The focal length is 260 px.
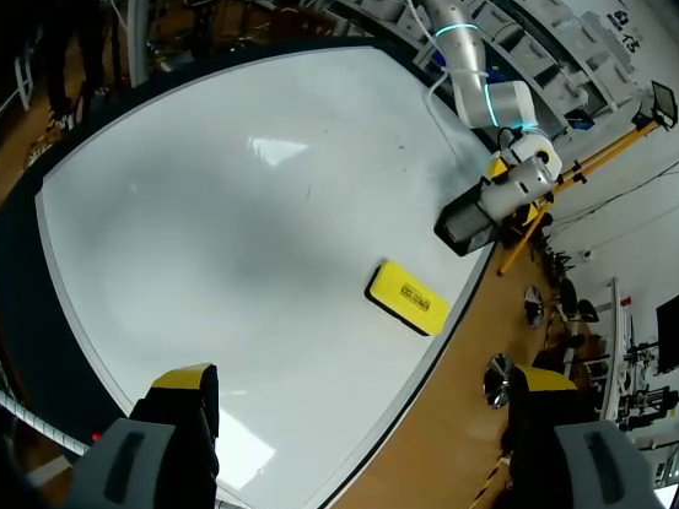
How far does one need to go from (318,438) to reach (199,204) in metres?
0.296

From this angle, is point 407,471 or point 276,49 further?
point 407,471

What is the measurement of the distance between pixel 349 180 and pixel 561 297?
75.80 inches

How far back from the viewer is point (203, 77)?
0.335 m

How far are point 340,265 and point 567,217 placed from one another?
2.642m

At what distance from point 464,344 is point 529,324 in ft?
2.768

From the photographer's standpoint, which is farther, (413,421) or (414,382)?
(413,421)

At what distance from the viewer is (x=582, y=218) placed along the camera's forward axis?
1630mm

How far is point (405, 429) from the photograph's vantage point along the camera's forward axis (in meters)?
1.012

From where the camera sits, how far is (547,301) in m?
1.786

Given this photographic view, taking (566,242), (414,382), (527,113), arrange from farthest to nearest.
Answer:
1. (566,242)
2. (527,113)
3. (414,382)

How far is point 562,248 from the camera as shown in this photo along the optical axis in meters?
1.962

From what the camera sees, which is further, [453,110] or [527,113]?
[453,110]

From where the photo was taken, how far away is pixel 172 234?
0.248 m

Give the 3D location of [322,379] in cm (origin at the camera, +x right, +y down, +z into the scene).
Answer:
(-2.1, 13.4, 25.5)

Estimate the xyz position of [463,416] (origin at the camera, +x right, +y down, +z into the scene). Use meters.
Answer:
(0.681, 0.924, 1.132)

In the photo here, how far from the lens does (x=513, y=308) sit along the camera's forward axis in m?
1.570

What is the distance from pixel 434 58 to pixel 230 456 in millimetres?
2170

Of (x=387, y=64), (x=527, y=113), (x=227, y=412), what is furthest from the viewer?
(x=387, y=64)

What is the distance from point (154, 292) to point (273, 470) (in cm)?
22.5

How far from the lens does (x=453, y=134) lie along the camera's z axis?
1.757ft

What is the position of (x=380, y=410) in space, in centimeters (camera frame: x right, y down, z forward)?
(4.4, 18.4, 26.3)

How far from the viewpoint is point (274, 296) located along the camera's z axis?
27.0 centimetres
